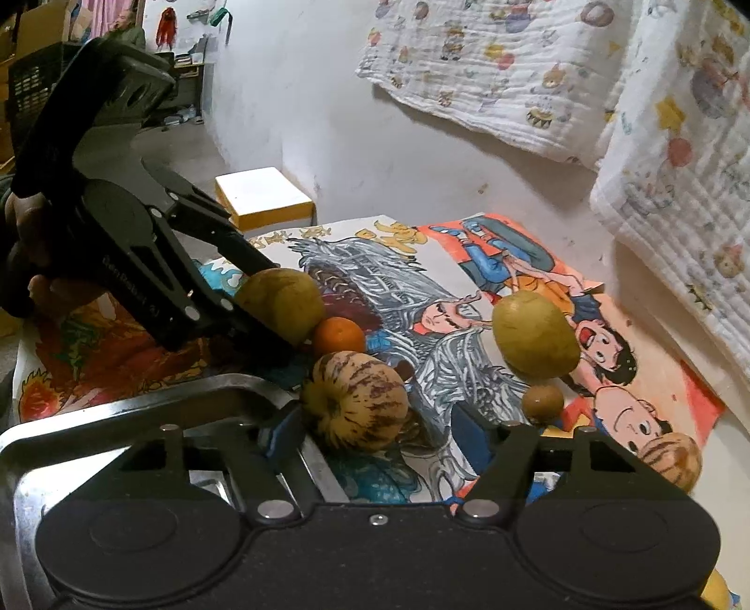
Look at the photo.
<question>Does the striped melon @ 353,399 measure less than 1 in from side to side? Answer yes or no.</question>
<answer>No</answer>
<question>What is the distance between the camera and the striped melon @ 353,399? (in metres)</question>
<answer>0.152 m</answer>
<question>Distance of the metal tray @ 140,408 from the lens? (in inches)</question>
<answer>5.9 in</answer>
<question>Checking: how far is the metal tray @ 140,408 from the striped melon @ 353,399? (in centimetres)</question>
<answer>11.6 cm</answer>
